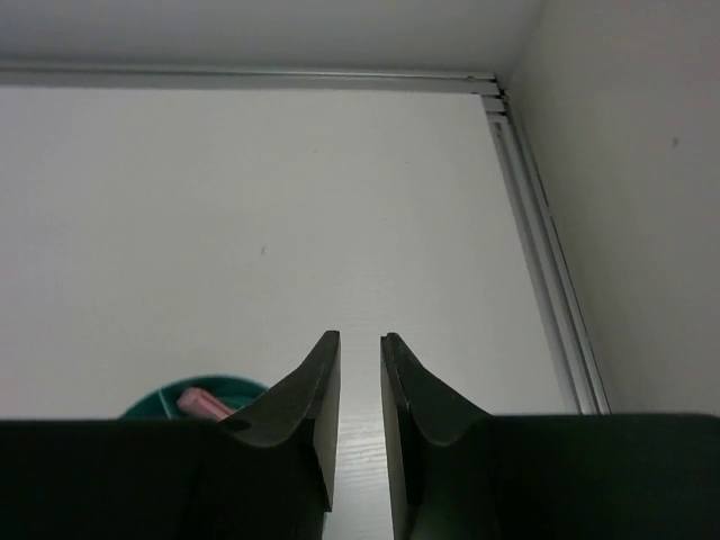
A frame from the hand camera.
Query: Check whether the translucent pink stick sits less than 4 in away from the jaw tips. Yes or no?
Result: no
